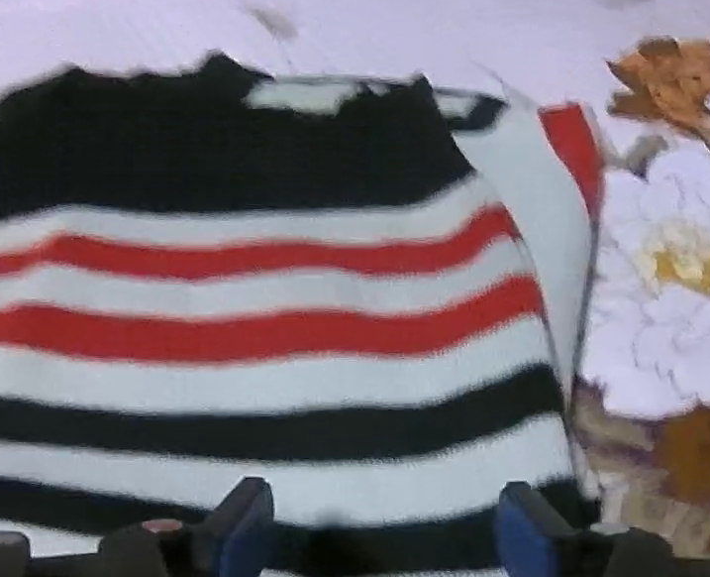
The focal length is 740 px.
> Distance of point column 327, row 19 from the lens?
approx. 17.0 inches
> Tell me which of point column 680, row 107 and point column 4, row 87 is more distant from the lens.
point column 4, row 87
> What's the camera's distance to point column 76, row 29?
approx. 18.2 inches
> Find the depth of point column 309, row 146.
approx. 12.4 inches
> Quick one: depth of point column 282, row 155?
approx. 12.3 inches
> What's the 3D distance point column 76, row 29 to point column 4, row 87?
approx. 3.1 inches
> Estimate the distance from the camera to point column 313, row 4.
approx. 17.7 inches
